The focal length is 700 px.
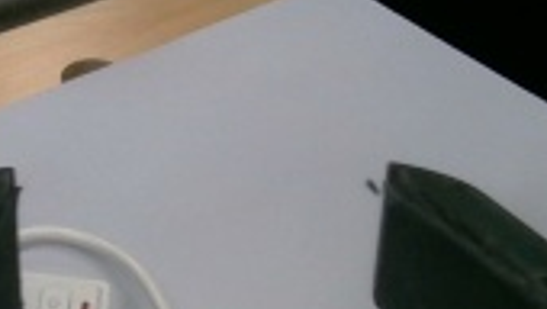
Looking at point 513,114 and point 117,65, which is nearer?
point 117,65

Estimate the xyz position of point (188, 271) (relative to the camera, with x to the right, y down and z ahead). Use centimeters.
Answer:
(-4.5, 6.1, 36.4)

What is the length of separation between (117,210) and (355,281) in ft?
0.441

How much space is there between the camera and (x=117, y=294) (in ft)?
1.123

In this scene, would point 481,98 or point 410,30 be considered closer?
point 481,98

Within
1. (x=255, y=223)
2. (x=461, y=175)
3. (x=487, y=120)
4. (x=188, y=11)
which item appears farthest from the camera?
(x=188, y=11)

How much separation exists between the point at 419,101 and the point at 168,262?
243mm

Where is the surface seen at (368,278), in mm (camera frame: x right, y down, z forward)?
(49, 67, 393)

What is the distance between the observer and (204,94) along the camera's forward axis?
0.476m

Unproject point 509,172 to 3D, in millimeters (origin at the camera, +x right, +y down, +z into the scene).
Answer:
(148, 12, 491)

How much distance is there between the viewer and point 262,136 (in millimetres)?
458

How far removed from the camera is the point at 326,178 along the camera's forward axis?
1.457 feet

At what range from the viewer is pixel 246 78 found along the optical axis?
501 millimetres

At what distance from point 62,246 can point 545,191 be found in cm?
30.7

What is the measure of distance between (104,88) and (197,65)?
0.074 metres

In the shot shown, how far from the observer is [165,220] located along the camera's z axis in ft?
1.267

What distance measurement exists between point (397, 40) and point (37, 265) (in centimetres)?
35.4

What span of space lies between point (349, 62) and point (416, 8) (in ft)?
2.108

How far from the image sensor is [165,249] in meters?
0.371

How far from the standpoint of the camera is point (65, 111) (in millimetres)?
432

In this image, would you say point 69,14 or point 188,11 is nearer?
point 69,14

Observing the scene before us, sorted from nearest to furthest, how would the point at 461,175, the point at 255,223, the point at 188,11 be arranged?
the point at 255,223, the point at 461,175, the point at 188,11

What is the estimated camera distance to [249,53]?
524mm
